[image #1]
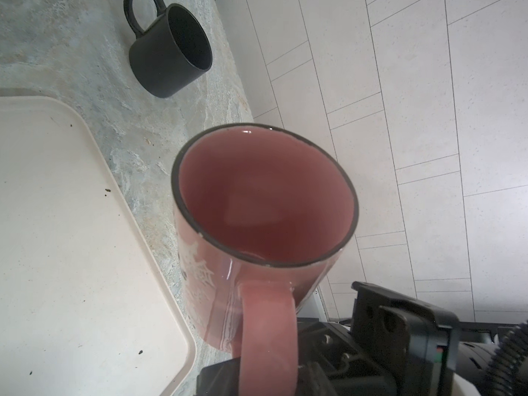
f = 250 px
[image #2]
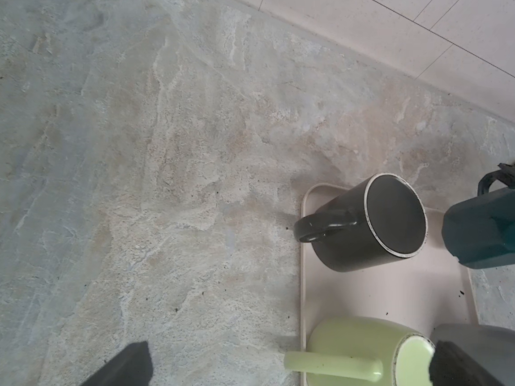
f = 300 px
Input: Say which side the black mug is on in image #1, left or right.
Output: left
